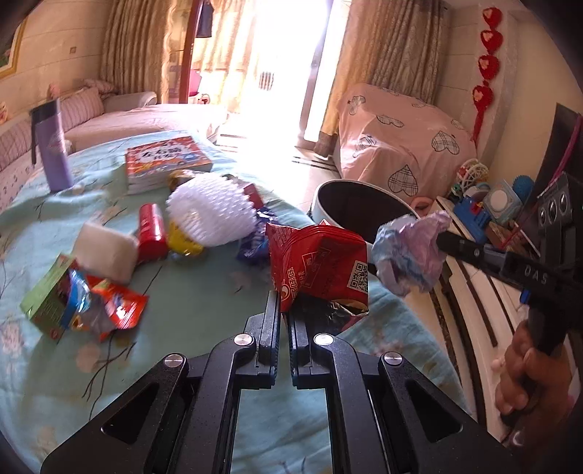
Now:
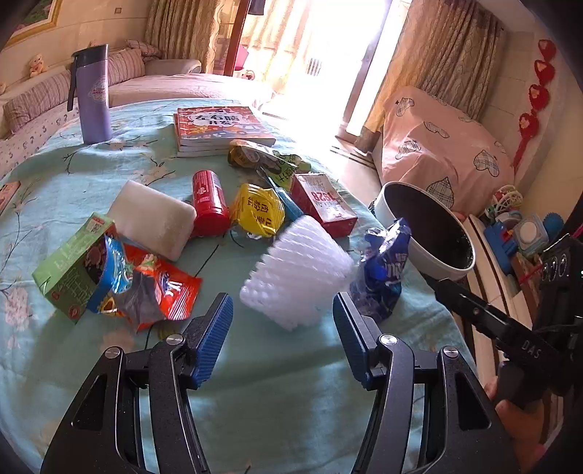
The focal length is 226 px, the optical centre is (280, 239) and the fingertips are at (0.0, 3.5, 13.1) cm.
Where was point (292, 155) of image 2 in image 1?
[226, 175]
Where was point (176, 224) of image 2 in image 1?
[122, 254]
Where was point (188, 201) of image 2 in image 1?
[135, 233]
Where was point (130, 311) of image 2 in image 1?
[95, 327]
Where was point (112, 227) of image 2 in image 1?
[74, 262]
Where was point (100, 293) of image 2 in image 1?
[69, 313]
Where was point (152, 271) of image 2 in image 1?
[102, 292]
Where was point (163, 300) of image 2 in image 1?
[114, 314]
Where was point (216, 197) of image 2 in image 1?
[156, 226]
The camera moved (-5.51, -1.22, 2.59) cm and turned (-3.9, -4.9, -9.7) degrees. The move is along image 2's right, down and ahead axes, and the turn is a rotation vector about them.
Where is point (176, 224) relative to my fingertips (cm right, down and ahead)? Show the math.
In image 1: (122, 254)
Lens distortion: too large to triangulate
Depth ≈ 17.1 cm
Right of the camera ≈ -8.5 cm
Down from the camera ≈ -1.2 cm
Offset = (right, down, depth) - fingertips = (-8.5, -1.2, 17.1) - (0.0, 3.5, 13.1) = (-8.5, -4.7, 4.0) cm
Between the fingers? no
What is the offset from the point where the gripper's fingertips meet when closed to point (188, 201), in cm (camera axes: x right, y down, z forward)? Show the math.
In image 1: (135, 233)
Lens distortion: too large to triangulate
Depth ≈ 24.1 cm
Right of the camera ≈ -10.5 cm
Down from the camera ≈ -4.4 cm
Offset = (right, down, depth) - fingertips = (-10.5, -4.4, 24.1) - (0.0, 3.5, 13.1) = (-10.5, -7.9, 11.0) cm
Between the fingers? no
